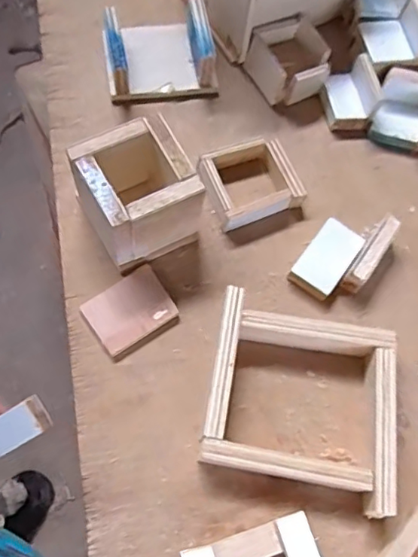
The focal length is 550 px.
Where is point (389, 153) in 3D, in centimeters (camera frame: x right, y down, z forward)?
(19.7, -13.5, 63.6)

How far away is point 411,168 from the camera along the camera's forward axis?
63.0cm

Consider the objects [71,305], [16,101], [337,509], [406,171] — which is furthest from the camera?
[16,101]

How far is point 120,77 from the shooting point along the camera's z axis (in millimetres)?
597

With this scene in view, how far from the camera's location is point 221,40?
65.9 cm

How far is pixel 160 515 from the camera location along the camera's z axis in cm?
45.5

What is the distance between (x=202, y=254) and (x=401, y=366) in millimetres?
221

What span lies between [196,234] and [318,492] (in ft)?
0.883

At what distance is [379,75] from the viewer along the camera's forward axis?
64.0cm

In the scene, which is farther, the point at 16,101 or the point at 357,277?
the point at 16,101

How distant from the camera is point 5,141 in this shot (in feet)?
4.836

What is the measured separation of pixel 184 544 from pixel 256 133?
16.59 inches

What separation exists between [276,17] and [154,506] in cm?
51.9

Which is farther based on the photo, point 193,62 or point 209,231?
point 193,62

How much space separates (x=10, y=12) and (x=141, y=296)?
1494 mm

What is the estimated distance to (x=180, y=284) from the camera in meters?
0.544

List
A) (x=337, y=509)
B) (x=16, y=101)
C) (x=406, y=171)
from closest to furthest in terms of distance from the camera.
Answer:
(x=337, y=509)
(x=406, y=171)
(x=16, y=101)

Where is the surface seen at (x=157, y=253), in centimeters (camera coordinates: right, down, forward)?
(-5.1, -2.4, 55.1)

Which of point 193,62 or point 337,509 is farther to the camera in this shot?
point 193,62

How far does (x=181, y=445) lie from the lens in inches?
18.86

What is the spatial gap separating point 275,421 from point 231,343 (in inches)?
3.33

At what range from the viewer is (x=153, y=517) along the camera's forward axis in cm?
45.4

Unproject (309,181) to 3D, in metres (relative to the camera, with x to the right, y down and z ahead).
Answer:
(0.107, -0.102, 0.610)
